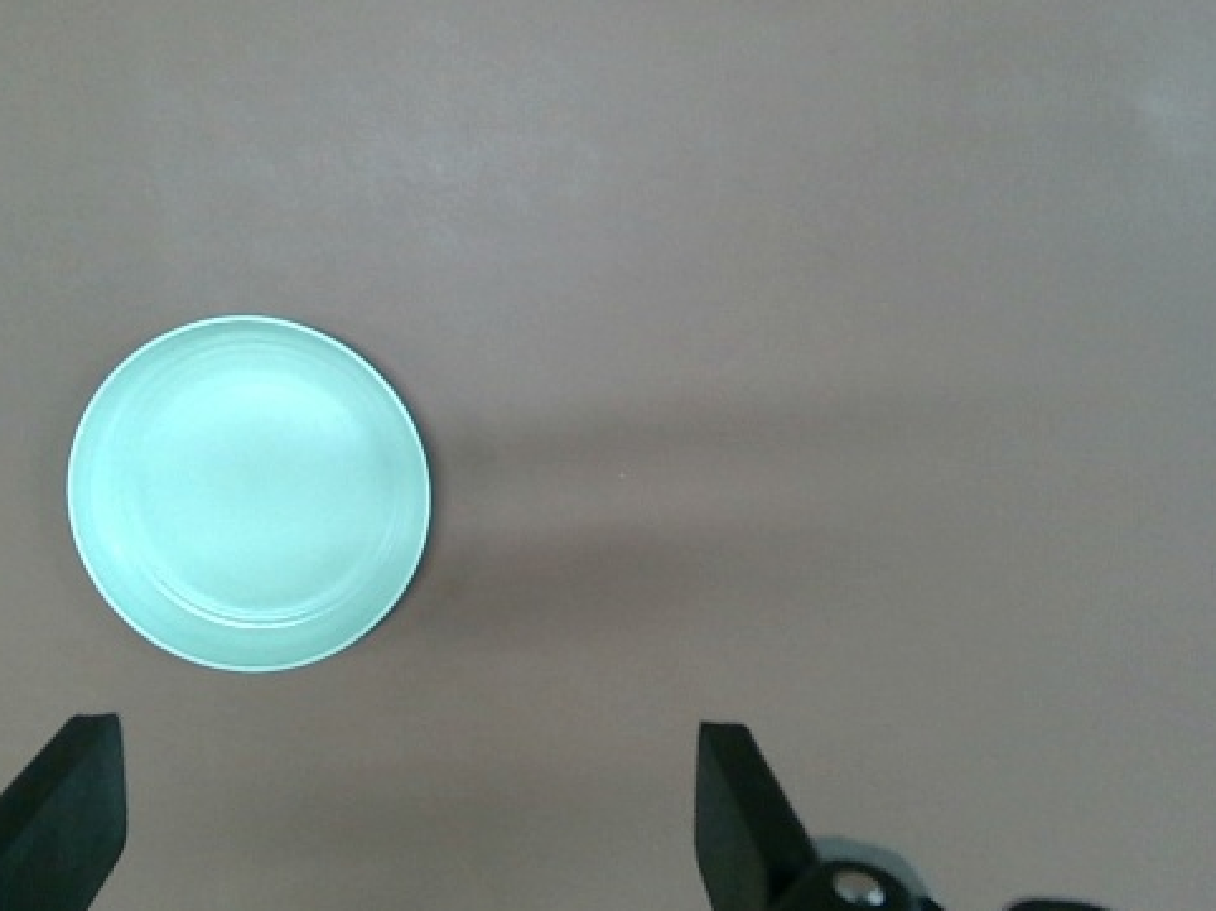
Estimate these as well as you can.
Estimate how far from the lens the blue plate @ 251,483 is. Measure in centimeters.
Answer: 54.9 centimeters.
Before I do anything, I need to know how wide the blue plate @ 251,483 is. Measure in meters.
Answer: 0.196 meters.
